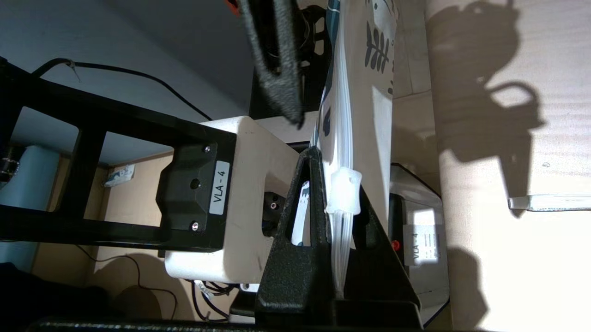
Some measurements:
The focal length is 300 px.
The z-distance from the camera to pixel (15,152) is 1.463 m.
The camera is separated from pixel (539,103) by 0.265 m.
Seen from the camera, of pixel (142,25) and pixel (123,309) the further one is pixel (123,309).
